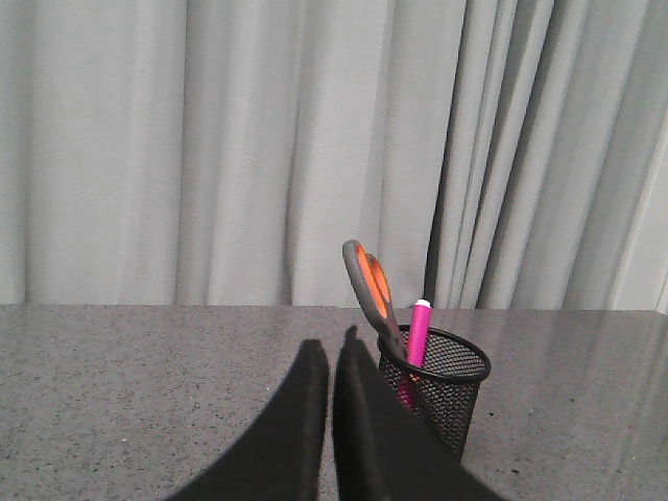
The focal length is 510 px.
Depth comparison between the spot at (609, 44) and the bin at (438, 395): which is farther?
spot at (609, 44)
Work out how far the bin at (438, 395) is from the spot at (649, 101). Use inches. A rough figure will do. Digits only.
29
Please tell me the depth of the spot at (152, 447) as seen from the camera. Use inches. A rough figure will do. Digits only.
15
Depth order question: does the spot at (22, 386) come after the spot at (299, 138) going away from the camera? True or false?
false
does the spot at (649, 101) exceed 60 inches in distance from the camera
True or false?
false
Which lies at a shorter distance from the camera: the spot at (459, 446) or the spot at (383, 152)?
spot at (459, 446)
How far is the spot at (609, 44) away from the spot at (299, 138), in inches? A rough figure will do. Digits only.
20
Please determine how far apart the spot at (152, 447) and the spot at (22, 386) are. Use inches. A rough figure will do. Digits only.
5
